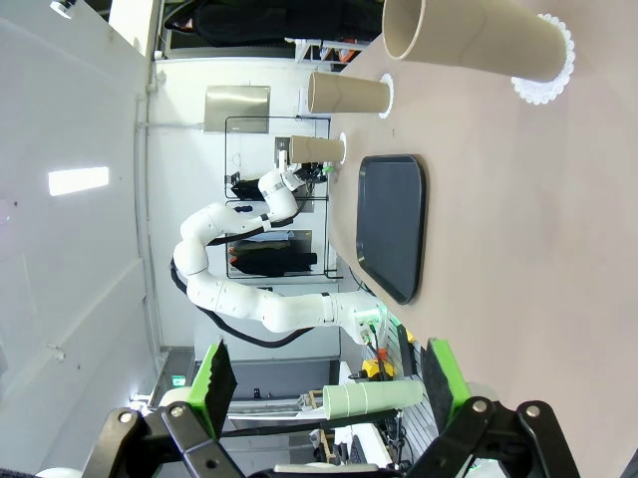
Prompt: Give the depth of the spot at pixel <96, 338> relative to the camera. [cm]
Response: 261.0

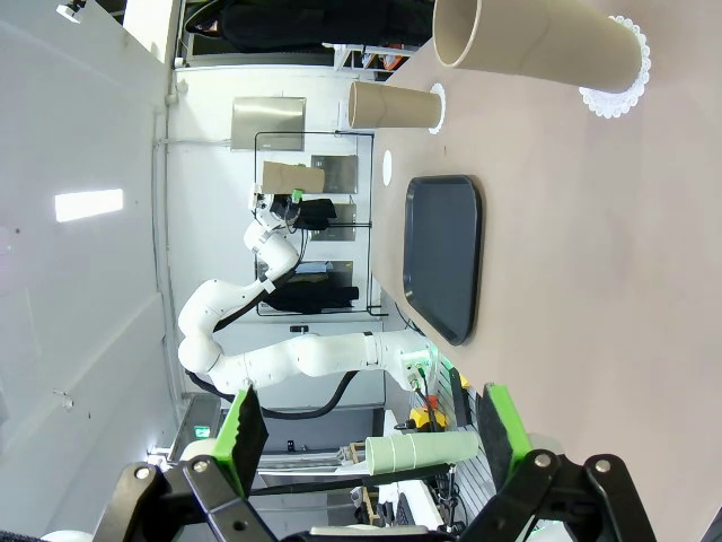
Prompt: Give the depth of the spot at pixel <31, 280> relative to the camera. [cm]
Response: 166.3

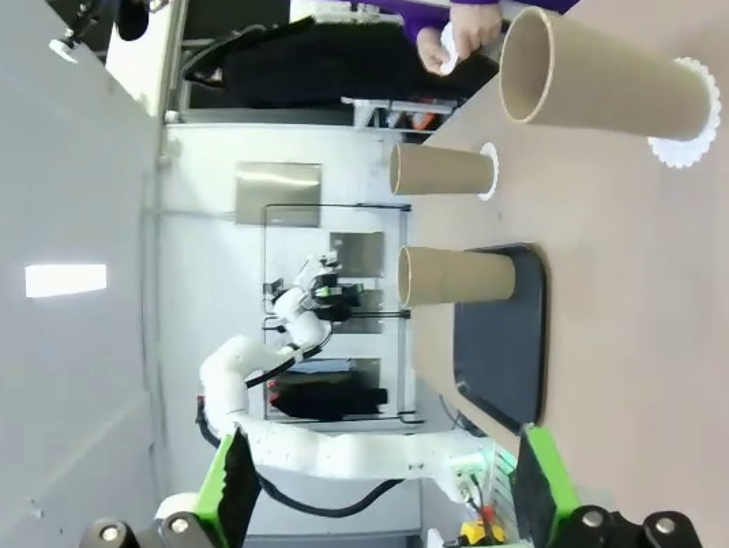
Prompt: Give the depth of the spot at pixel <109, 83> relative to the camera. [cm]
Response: 289.9

